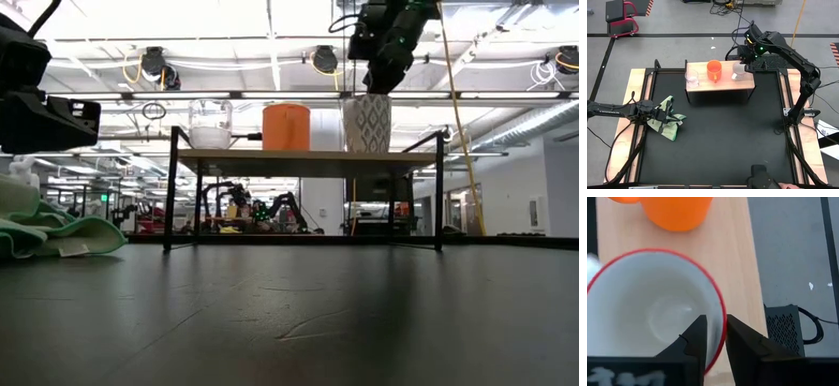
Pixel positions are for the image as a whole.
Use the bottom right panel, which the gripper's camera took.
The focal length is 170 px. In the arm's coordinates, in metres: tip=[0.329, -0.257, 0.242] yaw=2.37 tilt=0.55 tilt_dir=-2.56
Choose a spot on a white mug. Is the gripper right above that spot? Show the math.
White mug: at (646, 312)
Going straight down, the gripper lands at: (696, 321)
Offset right in the image ≈ -0.050 m
Offset up in the image ≈ 0.007 m
Image right, in the arm's axes = (cos(yaw), sin(yaw)) = (cos(2.37), sin(2.37)) = (-0.717, 0.697)
Image up, in the arm's axes = (-sin(yaw), cos(yaw)) = (-0.697, -0.717)
Move = offset right × image right + offset up × image up = -0.050 × (-0.717, 0.697) + 0.007 × (-0.697, -0.717) = (0.031, -0.040) m
New position = tip + move = (0.329, -0.257) + (0.031, -0.040) = (0.360, -0.297) m
Distance to move = √(0.031² + (-0.040)²) = 0.051 m
Lined up (within 0.02 m)? 0.051 ≥ 0.02, so no
